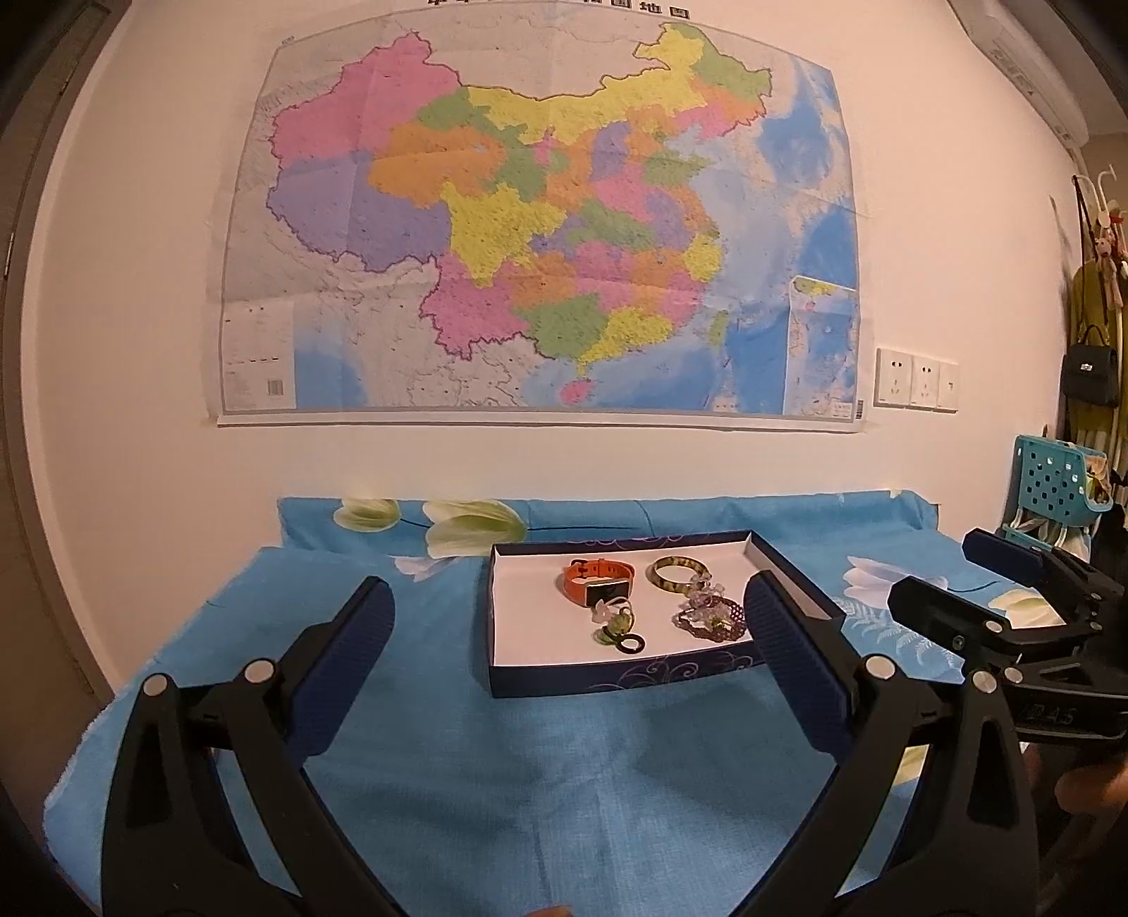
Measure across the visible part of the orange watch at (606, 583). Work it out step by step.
Real size ≈ 6.3 cm
Endpoints: (562, 583), (632, 583)
Apparent size = 632 − 562 = 70 px
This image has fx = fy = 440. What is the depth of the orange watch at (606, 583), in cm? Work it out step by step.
Distance from the camera = focal length × real size ÷ apparent size = 440 × 6.3 ÷ 70 = 39.6 cm
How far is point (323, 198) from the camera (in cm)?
40.9
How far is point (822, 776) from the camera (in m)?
0.176
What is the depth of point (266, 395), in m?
0.461
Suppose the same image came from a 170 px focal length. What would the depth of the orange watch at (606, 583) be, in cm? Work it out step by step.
Distance from the camera = focal length × real size ÷ apparent size = 170 × 6.3 ÷ 70 = 15.3 cm
